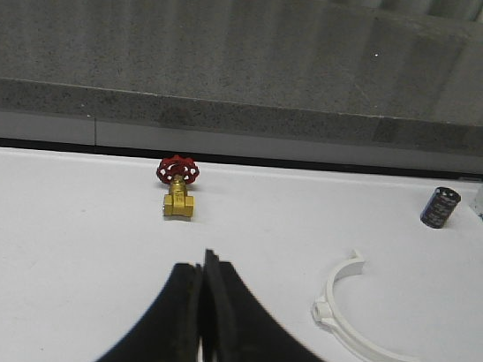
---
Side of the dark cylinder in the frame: right.
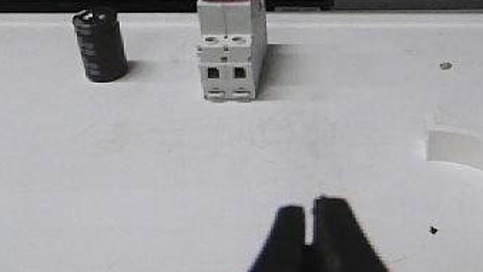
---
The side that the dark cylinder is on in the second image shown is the left.
